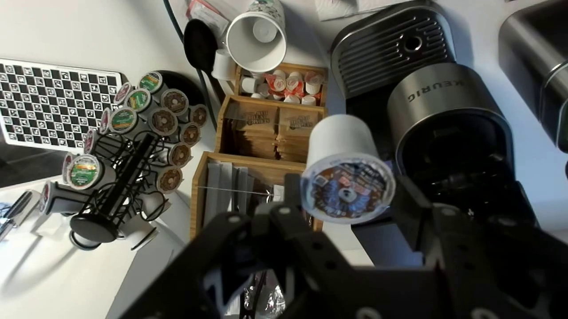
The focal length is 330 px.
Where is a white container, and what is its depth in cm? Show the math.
Location: (348, 178)
Edges: (306, 163), (393, 177)
Size in pixels = sqrt((393 - 306)^2 + (177 - 163)^2) = 88 px
Physical size: about 4.4 cm
Depth = focal length * physical size / size in pixels = 330 * 4.4 / 88 = 16.5 cm
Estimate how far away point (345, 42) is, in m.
0.543
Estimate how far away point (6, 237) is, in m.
0.949
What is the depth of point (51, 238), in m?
0.925
